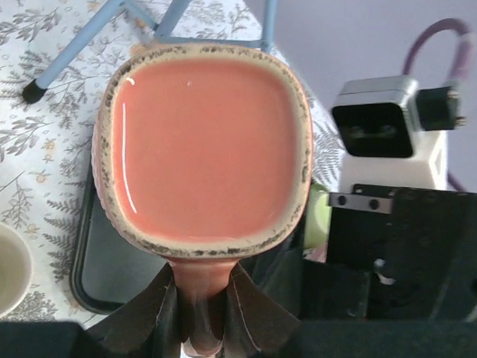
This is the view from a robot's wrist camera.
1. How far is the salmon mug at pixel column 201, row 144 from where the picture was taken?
3.5 inches.
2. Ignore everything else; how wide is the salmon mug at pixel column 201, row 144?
1.9 inches.
